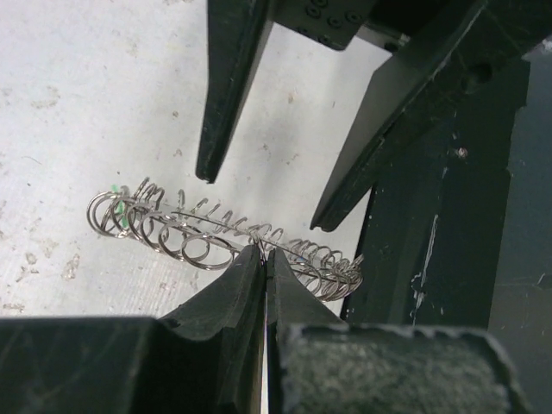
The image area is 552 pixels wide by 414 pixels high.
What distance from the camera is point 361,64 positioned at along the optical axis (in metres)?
0.378

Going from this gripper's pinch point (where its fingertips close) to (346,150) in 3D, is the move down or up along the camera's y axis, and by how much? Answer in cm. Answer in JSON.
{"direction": "up", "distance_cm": 4.3}

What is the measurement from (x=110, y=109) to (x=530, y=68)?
437 millimetres

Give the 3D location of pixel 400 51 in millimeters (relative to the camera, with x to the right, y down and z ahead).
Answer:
(49, -61, 147)

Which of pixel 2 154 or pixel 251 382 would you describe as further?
pixel 2 154

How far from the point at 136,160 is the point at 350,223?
0.651 ft

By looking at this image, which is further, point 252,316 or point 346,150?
point 346,150

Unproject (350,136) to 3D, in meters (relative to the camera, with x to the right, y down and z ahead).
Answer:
(0.033, -0.031, 0.163)

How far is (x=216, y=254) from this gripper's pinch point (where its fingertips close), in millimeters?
176

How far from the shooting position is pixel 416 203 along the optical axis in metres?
0.354

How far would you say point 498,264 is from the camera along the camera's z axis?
352mm

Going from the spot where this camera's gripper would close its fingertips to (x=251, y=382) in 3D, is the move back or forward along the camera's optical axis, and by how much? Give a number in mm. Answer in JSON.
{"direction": "back", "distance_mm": 54}

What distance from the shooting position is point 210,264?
317mm

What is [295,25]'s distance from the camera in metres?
0.162

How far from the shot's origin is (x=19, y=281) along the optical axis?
0.966 ft

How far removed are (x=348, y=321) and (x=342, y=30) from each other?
24.4 centimetres

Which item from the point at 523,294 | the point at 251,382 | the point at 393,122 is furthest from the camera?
the point at 523,294

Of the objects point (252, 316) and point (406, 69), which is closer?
point (252, 316)

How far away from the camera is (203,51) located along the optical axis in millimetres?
358

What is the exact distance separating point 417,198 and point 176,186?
22.4cm

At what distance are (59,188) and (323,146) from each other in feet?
0.769

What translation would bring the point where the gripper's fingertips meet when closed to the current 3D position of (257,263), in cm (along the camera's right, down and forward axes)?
(-0.2, 0.0, -2.5)

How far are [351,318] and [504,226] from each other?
0.181 meters

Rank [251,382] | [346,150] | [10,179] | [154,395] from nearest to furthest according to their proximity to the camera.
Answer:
[154,395]
[251,382]
[346,150]
[10,179]

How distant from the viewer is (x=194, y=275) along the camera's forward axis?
313mm

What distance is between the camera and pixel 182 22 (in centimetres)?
36.1

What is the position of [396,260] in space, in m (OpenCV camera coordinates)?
(0.110, 0.049, 0.340)
